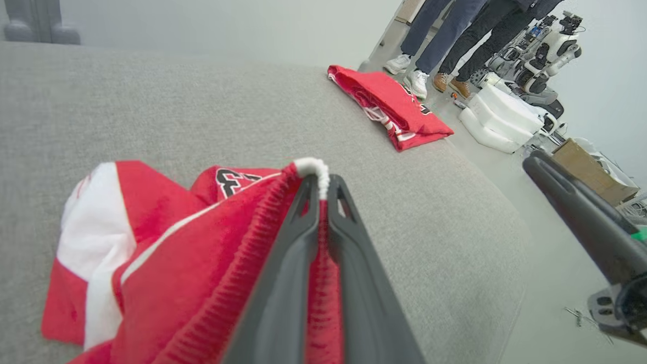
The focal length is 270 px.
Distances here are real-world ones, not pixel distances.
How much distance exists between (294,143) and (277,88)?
0.372 feet

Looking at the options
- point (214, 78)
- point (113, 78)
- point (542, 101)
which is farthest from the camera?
point (542, 101)

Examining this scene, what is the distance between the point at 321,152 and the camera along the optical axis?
0.295m

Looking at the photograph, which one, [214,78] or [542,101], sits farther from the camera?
[542,101]

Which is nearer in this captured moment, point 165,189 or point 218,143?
point 165,189

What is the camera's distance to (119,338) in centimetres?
10.6

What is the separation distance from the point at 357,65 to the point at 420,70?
1117 mm

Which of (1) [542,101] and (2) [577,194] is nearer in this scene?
(2) [577,194]

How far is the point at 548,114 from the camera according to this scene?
2.515 m

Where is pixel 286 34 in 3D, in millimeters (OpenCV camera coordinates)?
(-107, -433, 757)

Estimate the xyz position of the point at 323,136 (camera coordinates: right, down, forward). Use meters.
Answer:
(0.000, -0.055, 0.319)

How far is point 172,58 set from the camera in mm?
297

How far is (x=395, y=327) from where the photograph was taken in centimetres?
5.4

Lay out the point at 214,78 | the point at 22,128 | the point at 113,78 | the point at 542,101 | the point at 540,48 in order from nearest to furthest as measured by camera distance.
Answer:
1. the point at 22,128
2. the point at 113,78
3. the point at 214,78
4. the point at 540,48
5. the point at 542,101

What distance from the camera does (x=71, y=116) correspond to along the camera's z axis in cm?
18.7

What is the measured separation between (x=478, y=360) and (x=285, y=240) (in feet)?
0.877

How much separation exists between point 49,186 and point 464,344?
337mm

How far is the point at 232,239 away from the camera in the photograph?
0.112 meters

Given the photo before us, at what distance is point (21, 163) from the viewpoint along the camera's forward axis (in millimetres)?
151

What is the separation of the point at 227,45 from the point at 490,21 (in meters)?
2.178

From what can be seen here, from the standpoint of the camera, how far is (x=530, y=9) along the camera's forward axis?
73.51 inches

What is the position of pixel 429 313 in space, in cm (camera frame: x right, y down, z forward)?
(9.2, 11.4, 23.8)

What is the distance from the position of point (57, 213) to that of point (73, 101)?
0.354 feet
